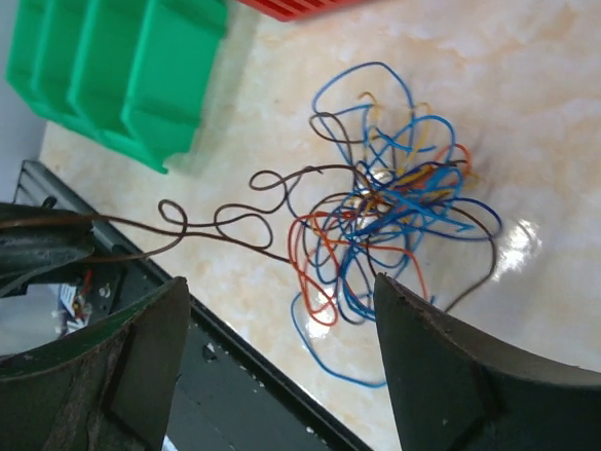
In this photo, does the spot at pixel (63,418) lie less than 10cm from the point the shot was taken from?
Yes.
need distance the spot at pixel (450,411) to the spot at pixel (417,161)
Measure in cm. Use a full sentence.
The spot at pixel (450,411) and the spot at pixel (417,161) sit about 20.3cm from each other.
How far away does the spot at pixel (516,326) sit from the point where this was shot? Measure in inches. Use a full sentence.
Seen from the camera, the spot at pixel (516,326) lies at a depth of 8.6in.
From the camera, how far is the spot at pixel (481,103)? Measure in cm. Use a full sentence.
In this image, the depth of the spot at pixel (481,103) is roughly 24.0cm.
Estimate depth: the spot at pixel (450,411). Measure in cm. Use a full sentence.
The estimated depth of the spot at pixel (450,411) from the camera is 8.0cm.
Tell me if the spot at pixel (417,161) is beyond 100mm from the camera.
Yes.
